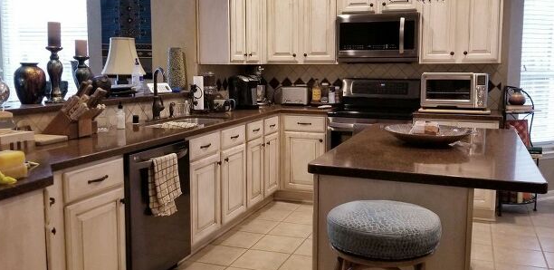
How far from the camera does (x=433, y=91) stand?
14.7ft

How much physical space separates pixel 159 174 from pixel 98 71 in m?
3.03

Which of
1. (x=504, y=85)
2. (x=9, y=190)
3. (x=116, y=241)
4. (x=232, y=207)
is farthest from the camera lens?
(x=504, y=85)

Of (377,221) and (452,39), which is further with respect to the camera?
(452,39)

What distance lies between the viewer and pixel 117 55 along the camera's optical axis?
12.3 feet

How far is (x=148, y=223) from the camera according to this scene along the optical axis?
2.89m

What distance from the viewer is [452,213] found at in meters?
2.15

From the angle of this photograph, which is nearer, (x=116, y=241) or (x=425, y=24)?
(x=116, y=241)

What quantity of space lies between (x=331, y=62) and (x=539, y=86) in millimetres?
2043

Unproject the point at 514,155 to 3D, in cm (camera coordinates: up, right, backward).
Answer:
(-10, 111, -240)

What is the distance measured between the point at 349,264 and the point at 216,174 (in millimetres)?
1879

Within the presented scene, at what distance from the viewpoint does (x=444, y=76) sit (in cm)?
440

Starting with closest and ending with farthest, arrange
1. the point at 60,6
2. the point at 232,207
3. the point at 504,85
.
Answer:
the point at 232,207 → the point at 504,85 → the point at 60,6

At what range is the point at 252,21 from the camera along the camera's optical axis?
488 centimetres

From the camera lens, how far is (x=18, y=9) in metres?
6.11

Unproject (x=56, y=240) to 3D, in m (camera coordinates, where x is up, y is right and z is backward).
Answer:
(-0.45, -0.94, -2.24)

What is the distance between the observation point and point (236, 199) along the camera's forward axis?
160 inches

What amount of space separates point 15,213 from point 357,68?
3847 millimetres

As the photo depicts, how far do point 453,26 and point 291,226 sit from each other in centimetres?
222

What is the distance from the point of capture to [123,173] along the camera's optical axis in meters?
2.68

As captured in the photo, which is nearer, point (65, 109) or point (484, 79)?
point (65, 109)

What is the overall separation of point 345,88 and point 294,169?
0.94 metres

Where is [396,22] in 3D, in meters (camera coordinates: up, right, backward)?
(1.00, 1.06, -4.59)
